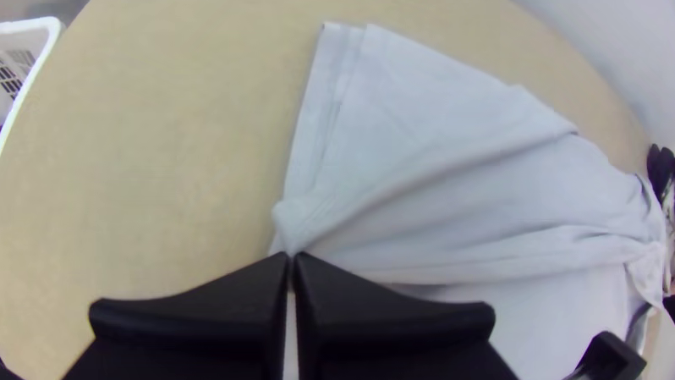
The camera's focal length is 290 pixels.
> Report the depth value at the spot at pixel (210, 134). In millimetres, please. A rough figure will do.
161 millimetres
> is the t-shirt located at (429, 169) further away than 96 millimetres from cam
yes
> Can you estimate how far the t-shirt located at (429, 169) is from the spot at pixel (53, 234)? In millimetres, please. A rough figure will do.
244 millimetres
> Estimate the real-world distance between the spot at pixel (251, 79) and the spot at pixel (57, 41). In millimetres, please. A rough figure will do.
210 millimetres
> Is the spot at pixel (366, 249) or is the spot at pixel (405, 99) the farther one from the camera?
the spot at pixel (405, 99)
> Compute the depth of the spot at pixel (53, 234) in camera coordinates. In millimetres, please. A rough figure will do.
119 millimetres
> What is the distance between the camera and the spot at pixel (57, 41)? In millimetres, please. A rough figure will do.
148 millimetres
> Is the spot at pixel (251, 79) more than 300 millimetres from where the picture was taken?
no
